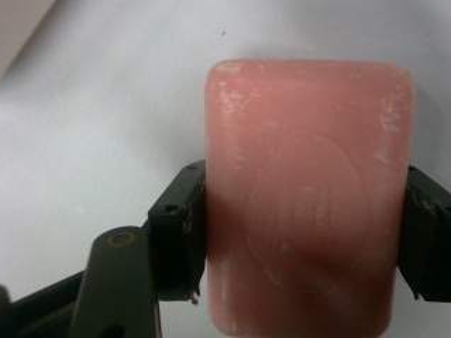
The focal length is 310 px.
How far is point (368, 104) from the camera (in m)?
0.064
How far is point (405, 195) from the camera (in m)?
0.074
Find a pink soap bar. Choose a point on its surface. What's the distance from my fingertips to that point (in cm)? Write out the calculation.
Where the fingertips would meet: pixel (290, 186), depth ≈ 11.2 cm
Pink soap bar: pixel (309, 119), depth ≈ 6.4 cm
Ahead = object depth - fingertip depth = 6.4 - 11.2 = -4.8 cm
Right of the fingertips ≈ 0.0 cm
Down from the fingertips ≈ -1.7 cm
Straight-line distance = √(ahead² + right² + down²) = √((-4.8)² + 0.0² + (-1.7)²) = 5.1 cm
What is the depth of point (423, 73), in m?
0.100
